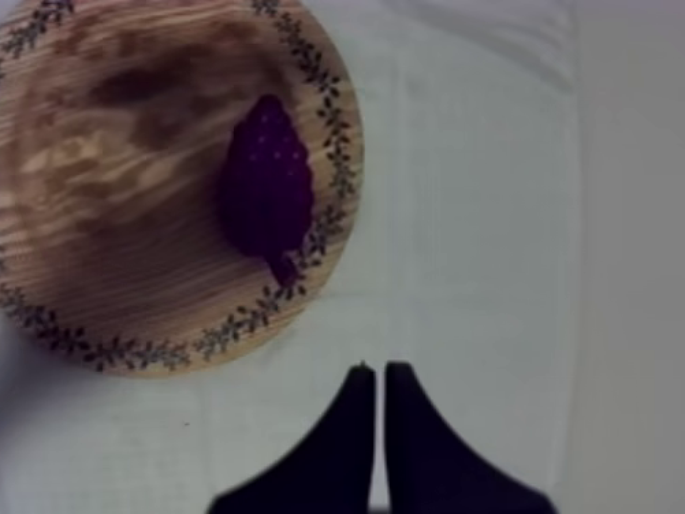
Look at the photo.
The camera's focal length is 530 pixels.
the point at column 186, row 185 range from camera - 14.0 inches
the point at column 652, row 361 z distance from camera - 17.2 inches
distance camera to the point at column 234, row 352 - 14.4 inches
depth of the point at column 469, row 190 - 17.3 inches
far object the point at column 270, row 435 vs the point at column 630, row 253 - the point at column 630, row 253
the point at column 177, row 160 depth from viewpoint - 13.8 inches
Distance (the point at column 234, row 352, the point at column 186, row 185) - 4.7 inches
